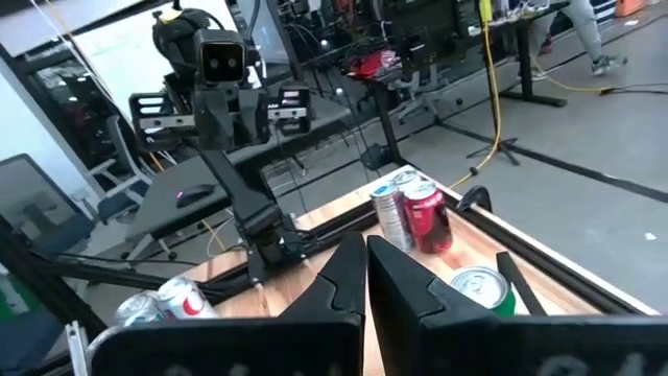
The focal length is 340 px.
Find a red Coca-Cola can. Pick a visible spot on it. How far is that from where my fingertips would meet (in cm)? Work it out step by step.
Where the fingertips would meet: pixel (373, 246), depth ≈ 10.9 cm
Red Coca-Cola can: pixel (423, 196), depth ≈ 55.2 cm
Forward = object depth − fingertip depth = 55.2 − 10.9 = 44.3 cm
Right of the fingertips ≈ 12.4 cm
Down from the fingertips ≈ -0.5 cm
Total distance = √(forward² + right² + down²) = √(44.3² + 12.4² + (-0.5)²) = 46.0 cm
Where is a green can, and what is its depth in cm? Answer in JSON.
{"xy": [478, 281], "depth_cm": 31.3}
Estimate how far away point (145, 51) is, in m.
2.869
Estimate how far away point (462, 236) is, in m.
0.619
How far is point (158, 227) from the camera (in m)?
1.015
